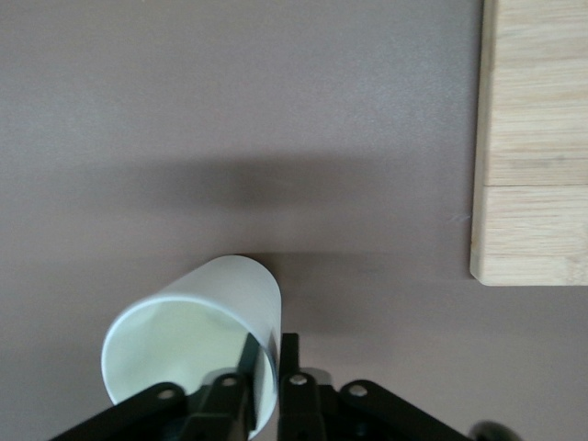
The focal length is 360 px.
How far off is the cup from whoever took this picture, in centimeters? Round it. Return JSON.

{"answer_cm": 20}

